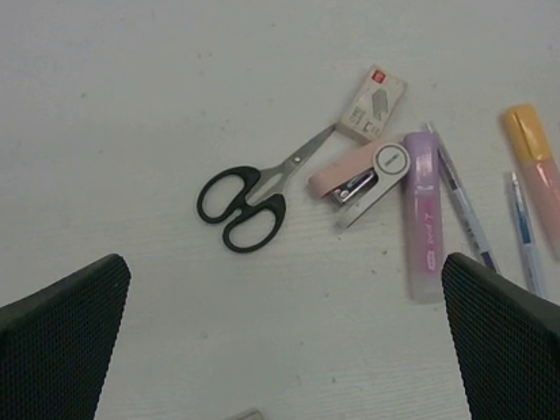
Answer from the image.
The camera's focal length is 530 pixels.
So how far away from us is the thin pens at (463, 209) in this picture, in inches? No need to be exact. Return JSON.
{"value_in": 15}

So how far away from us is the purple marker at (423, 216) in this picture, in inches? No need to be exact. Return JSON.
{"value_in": 14}

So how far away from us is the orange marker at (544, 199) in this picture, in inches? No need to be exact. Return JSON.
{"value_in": 14}

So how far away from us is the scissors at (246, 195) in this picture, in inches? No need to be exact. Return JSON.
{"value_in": 15}

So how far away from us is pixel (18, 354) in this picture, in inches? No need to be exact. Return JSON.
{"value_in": 4}

